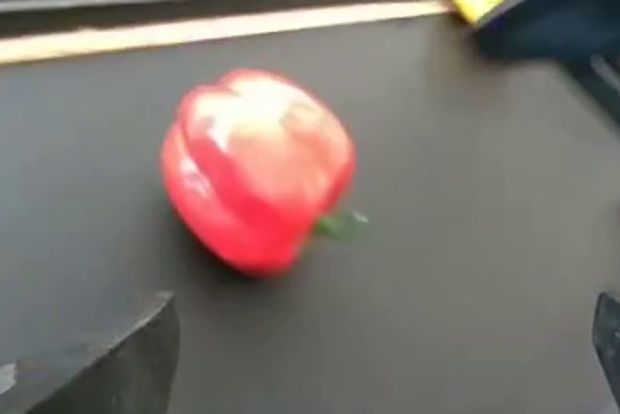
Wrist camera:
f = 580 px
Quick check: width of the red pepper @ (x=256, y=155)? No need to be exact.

Around 8 cm.

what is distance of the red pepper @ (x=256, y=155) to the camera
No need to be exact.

Around 24 cm.

